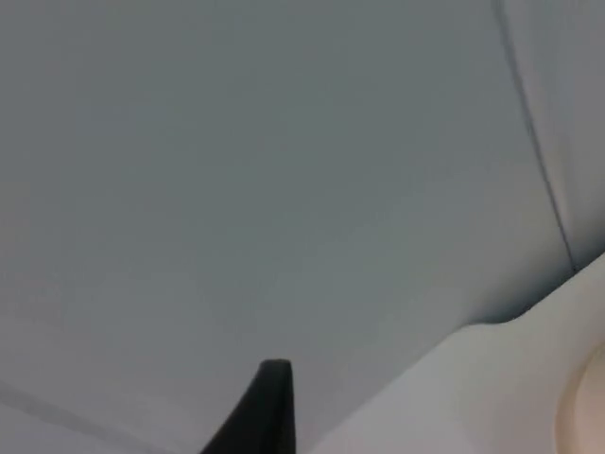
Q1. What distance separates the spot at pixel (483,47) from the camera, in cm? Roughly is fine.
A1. 39

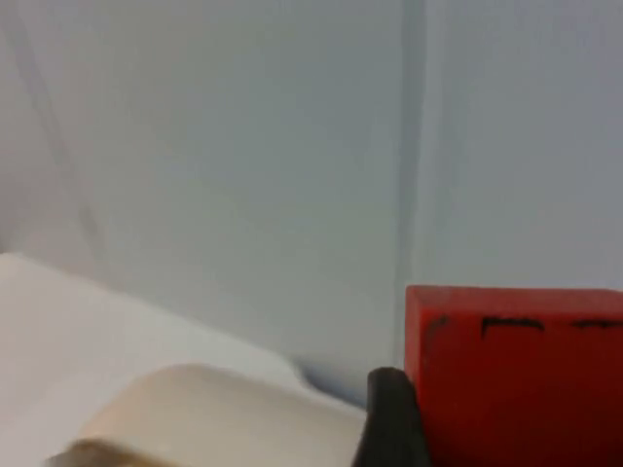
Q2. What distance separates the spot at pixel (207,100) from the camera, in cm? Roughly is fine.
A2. 52

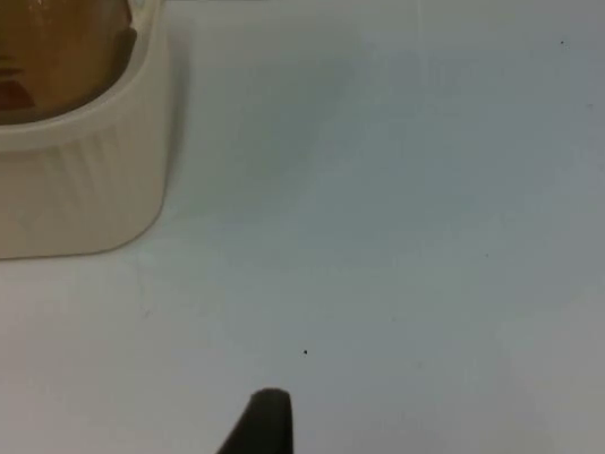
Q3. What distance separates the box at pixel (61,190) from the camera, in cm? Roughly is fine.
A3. 44

